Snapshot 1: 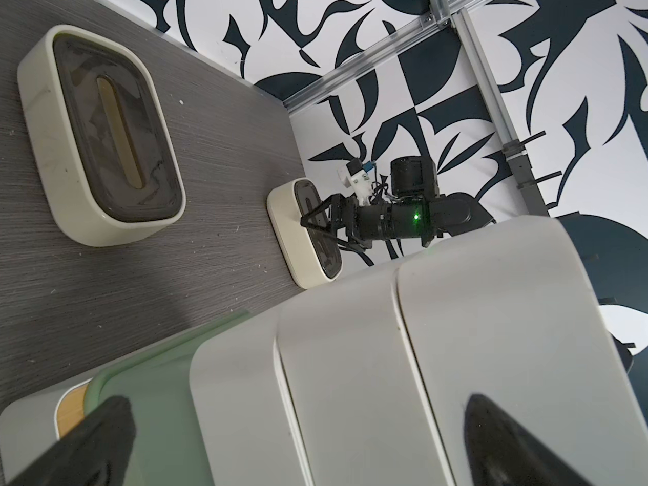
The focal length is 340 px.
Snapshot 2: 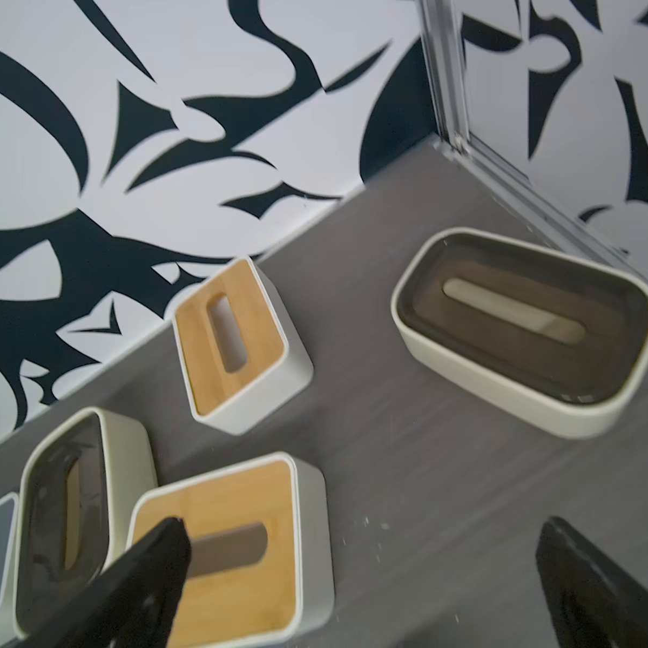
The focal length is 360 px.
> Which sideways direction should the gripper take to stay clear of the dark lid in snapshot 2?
Left
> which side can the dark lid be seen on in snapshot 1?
Left
